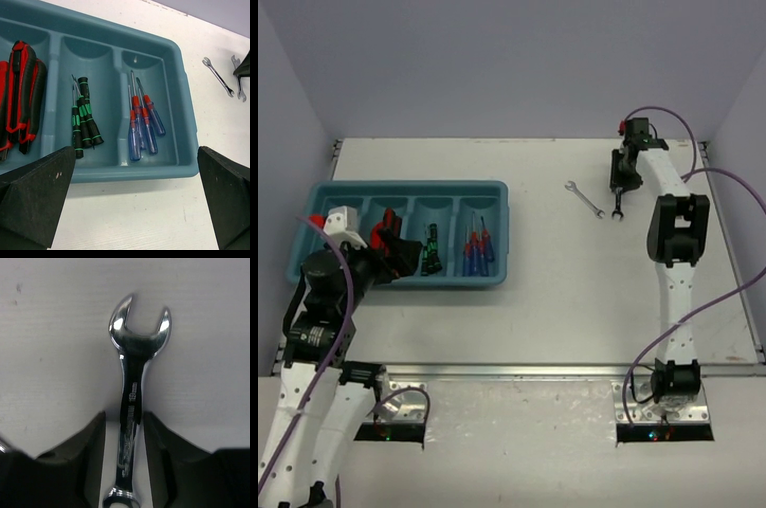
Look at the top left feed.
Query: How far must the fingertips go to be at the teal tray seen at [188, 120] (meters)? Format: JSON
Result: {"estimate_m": 0.260}
